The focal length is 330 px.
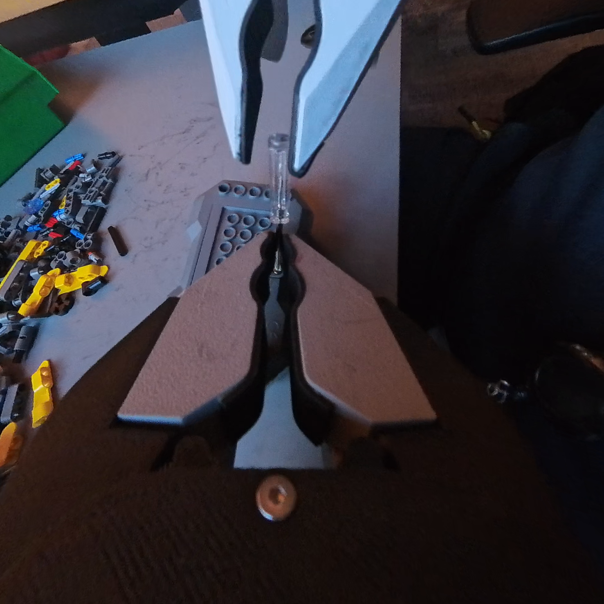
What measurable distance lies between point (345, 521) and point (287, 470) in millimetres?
11

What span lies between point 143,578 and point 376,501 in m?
0.033

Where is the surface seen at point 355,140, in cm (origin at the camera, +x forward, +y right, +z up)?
(20.7, 3.4, 10.8)

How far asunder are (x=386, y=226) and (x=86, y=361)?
19.9cm

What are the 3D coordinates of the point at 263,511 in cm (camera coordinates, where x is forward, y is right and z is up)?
(5.3, -0.6, -3.1)

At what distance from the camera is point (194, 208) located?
15.9 centimetres

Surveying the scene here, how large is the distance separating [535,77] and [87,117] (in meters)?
1.208

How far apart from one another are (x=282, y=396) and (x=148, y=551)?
12.0 cm

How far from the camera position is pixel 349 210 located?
19.2 centimetres

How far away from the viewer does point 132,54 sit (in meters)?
0.323

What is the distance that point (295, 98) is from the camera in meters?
0.099

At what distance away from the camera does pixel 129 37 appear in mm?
382

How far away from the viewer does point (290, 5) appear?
27.9 centimetres

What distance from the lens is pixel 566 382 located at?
0.127m

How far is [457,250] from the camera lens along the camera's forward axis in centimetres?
22.4

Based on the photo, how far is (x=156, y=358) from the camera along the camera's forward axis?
7.6 centimetres

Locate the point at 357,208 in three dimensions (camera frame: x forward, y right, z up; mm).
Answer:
(190, 32, 57)

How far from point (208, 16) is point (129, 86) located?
28.3 centimetres
